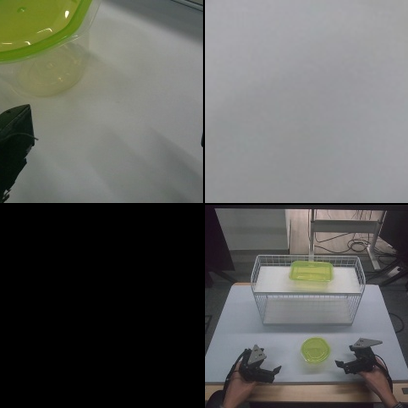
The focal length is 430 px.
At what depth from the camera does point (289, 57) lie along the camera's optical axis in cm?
18.7

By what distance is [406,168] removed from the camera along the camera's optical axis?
0.151 metres

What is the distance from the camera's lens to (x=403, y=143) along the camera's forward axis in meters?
0.157

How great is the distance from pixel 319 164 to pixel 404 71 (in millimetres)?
56

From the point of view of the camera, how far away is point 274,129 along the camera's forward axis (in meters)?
0.166

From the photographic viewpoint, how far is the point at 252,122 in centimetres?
16.9

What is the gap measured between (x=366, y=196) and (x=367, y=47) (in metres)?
0.069

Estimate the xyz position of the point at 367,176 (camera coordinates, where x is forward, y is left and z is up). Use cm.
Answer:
(15.1, -2.2, -2.7)

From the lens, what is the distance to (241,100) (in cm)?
17.6

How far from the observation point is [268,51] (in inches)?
7.47

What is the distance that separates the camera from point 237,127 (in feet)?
0.553

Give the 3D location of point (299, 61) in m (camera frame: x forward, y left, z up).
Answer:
(0.185, 0.002, 0.017)

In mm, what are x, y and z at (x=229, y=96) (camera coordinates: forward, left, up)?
(178, 31, 2)

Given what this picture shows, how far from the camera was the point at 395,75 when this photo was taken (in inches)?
6.93
